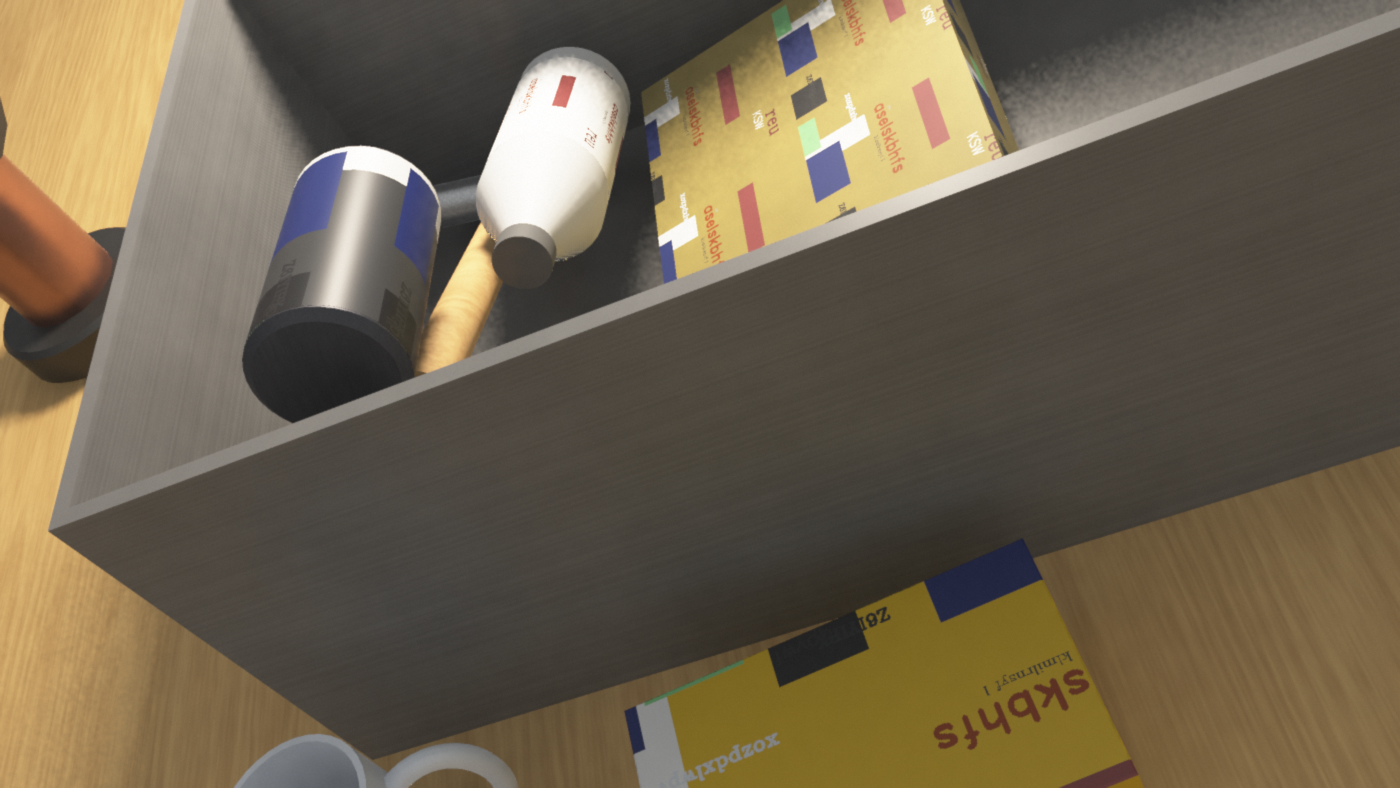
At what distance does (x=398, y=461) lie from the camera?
510mm

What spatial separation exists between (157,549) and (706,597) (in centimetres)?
22.3

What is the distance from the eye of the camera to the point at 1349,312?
0.50m

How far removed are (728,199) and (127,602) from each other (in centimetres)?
42.9

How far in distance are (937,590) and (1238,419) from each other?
13.6cm

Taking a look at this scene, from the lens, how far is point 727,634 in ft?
2.05

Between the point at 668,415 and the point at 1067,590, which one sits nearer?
the point at 668,415

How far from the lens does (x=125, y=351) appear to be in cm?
58.8

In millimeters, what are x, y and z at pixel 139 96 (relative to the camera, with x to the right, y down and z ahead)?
(-489, -259, 1208)

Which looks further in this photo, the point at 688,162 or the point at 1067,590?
the point at 688,162

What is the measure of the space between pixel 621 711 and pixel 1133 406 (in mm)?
269

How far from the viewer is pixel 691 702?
548 millimetres

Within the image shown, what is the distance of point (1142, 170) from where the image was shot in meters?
0.44

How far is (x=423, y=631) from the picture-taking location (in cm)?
59.7

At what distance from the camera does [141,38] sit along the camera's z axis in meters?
1.28

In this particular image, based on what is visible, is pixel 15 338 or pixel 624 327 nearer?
pixel 624 327

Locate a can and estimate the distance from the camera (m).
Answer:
(344, 284), 0.536 m

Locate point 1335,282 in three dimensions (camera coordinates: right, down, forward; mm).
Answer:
(224, -39, 488)
